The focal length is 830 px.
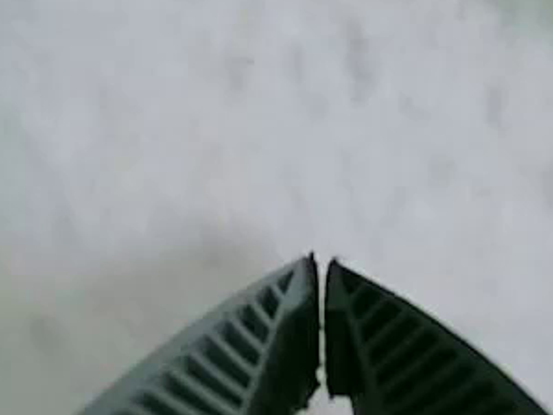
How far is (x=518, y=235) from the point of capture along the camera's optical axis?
173 mm

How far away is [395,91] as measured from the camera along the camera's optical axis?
18.0 centimetres

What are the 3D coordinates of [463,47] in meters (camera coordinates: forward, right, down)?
(0.178, 0.041, -0.035)

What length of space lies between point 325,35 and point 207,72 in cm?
2.8

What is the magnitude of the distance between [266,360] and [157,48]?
0.334 feet

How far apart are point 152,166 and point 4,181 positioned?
0.033 meters

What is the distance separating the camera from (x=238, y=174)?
0.186 metres

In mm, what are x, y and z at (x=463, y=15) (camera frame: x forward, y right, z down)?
(179, 41, -42)

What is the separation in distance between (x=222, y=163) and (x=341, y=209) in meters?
0.029

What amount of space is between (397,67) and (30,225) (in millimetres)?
88

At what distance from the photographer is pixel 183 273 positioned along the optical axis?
0.186 metres

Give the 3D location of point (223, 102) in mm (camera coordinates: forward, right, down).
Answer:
(188, -12, -24)

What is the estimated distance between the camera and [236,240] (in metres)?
0.185

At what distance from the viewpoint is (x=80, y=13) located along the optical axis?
0.195m

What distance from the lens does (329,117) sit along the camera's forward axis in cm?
18.3

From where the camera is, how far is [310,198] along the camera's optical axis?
18.3cm

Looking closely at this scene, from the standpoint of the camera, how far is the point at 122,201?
0.622 ft
